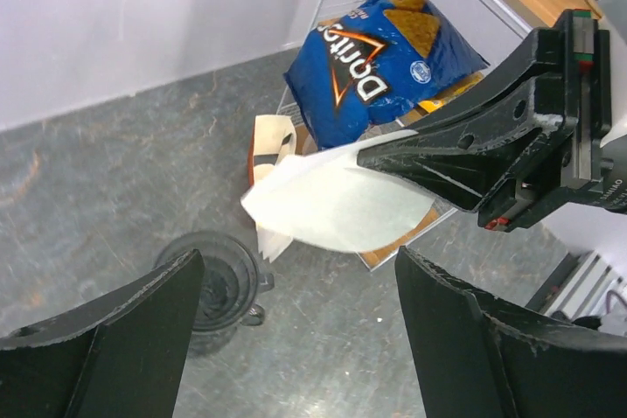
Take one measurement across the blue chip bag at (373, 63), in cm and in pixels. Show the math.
Actual span ~ 21.9 cm
Edges: (298, 104), (448, 23)
Apparent span = sqrt((448 - 298)**2 + (104 - 23)**2) = 170 px
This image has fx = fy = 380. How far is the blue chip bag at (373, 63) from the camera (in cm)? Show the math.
Distance from the camera = focal length * actual span / apparent span = 380 * 21.9 / 170 = 49.0 cm
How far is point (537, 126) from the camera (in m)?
0.147
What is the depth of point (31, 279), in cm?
47.7
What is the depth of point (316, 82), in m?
0.475
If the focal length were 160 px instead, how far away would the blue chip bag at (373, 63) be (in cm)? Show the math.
Distance from the camera = focal length * actual span / apparent span = 160 * 21.9 / 170 = 20.6 cm
